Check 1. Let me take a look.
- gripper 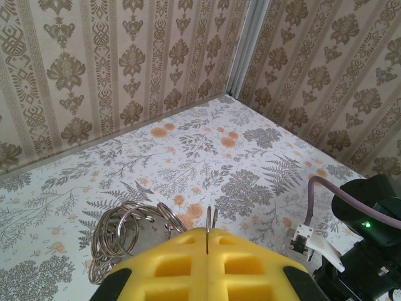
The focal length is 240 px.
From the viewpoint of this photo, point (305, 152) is 68 cm away.
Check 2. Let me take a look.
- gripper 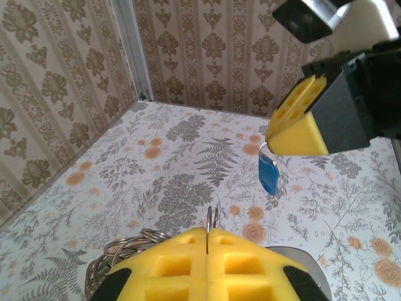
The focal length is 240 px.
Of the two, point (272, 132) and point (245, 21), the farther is point (245, 21).
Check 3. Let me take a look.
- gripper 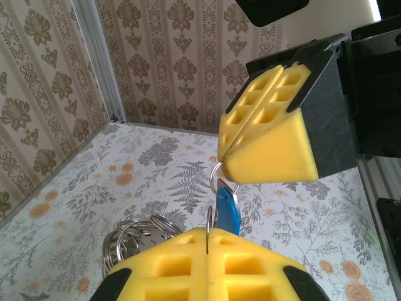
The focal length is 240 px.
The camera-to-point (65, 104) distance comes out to 64 cm.
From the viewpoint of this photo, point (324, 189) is 53 cm away.
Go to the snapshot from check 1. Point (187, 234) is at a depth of 8 cm.
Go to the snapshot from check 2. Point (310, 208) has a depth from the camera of 45 cm.
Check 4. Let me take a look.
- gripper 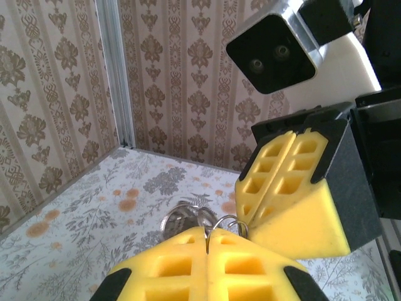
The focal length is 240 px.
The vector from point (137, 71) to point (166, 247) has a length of 71 cm.
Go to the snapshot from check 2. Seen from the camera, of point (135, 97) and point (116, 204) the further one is point (135, 97).
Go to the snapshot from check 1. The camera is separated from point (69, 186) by 45 cm.
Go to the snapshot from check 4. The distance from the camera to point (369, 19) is 16 cm.
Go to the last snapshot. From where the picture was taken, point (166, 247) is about 8 cm away.
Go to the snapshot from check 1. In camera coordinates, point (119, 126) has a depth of 62 cm.
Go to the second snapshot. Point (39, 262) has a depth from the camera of 41 cm.
